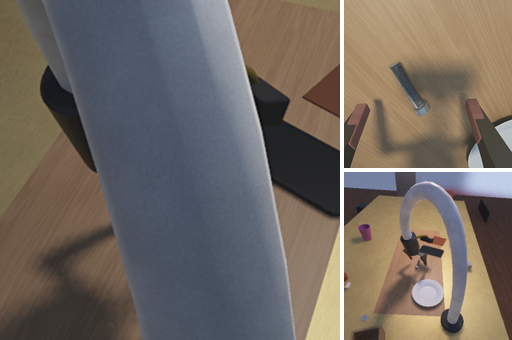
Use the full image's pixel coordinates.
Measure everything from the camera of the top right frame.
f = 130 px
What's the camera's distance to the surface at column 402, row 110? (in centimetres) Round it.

16 cm.

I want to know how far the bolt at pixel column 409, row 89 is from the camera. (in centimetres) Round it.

13 cm.

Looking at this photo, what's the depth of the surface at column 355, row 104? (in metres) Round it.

0.15 m.

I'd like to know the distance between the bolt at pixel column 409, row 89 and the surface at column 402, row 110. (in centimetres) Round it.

4 cm.

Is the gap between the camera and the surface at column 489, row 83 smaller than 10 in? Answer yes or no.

Yes.

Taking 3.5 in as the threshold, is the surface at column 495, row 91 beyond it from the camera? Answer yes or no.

Yes.

